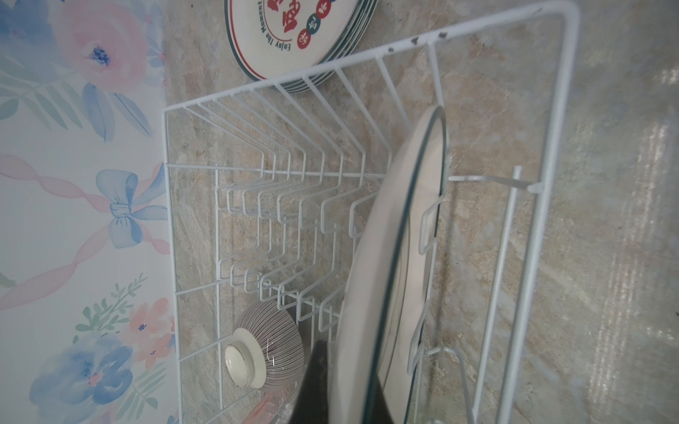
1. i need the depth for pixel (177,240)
Roughly 50 centimetres from the viewpoint.
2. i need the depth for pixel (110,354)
Roughly 47 centimetres from the viewpoint.
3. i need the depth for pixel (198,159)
Roughly 43 centimetres from the viewpoint.
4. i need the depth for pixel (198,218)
Roughly 45 centimetres from the viewpoint.
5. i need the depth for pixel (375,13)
Roughly 24 centimetres from the viewpoint.
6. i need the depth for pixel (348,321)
Roughly 6 centimetres from the viewpoint.
